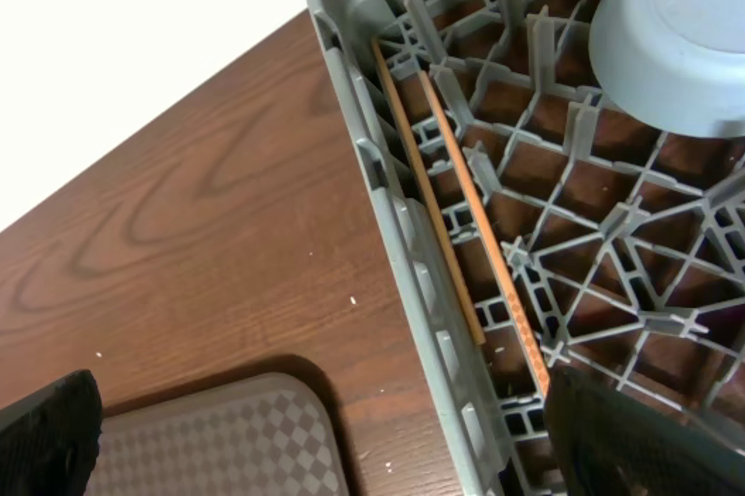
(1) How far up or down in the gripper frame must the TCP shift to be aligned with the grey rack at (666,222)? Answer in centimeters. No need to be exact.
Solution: 3cm down
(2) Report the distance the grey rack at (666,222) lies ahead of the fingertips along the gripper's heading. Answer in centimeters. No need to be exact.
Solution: 17cm
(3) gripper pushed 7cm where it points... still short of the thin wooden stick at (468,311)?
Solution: Yes
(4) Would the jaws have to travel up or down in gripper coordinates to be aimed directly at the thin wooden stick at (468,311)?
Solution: Down
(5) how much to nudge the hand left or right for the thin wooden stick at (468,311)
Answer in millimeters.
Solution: 100mm right
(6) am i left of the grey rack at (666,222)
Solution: Yes
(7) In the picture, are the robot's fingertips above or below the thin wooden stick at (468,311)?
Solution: Below
